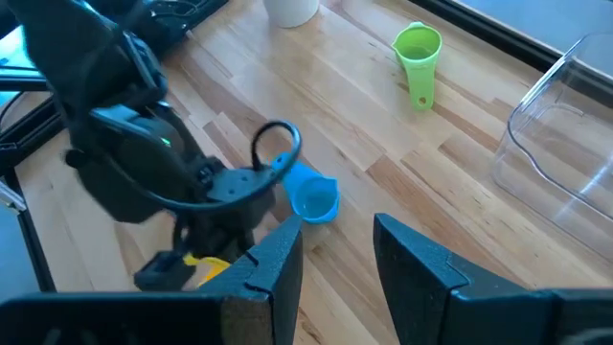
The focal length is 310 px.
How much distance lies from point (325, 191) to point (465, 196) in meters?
0.175

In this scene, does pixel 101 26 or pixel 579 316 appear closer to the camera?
pixel 579 316

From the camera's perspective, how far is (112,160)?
0.669ft

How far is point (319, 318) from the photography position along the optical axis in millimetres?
366

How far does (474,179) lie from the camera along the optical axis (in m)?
0.390

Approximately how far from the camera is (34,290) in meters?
0.462

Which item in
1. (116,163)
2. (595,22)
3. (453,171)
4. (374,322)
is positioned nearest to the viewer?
(116,163)

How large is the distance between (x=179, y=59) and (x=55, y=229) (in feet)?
1.196

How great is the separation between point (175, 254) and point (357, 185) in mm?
241

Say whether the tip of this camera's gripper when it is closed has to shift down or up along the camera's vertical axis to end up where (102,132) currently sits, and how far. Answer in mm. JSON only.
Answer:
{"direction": "up", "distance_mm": 45}

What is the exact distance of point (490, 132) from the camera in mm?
409

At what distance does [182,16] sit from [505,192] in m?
0.640

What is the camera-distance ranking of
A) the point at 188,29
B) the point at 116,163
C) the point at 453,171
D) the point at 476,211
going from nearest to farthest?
1. the point at 116,163
2. the point at 476,211
3. the point at 453,171
4. the point at 188,29

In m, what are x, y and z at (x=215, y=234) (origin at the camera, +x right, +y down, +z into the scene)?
(-0.093, 0.058, 0.297)

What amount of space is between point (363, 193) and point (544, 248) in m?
0.212

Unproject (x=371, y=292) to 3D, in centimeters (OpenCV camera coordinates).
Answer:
(6.9, 14.0, 36.5)

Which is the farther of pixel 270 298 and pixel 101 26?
pixel 101 26

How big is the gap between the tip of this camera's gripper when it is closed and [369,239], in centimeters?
29.4

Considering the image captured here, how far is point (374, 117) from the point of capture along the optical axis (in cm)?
45.6

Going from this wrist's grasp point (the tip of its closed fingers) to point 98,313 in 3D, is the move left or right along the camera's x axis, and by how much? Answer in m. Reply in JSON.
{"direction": "left", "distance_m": 0.035}

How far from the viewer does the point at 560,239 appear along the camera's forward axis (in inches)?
13.52

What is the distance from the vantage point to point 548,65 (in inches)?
16.44

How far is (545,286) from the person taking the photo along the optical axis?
330 mm

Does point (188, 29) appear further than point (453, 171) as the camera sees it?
Yes

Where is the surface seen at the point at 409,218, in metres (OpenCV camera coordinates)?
(0.121, 0.057, 0.388)

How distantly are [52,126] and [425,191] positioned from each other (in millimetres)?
674

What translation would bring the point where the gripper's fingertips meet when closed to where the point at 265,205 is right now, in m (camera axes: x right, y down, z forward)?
(-0.055, 0.012, 0.189)
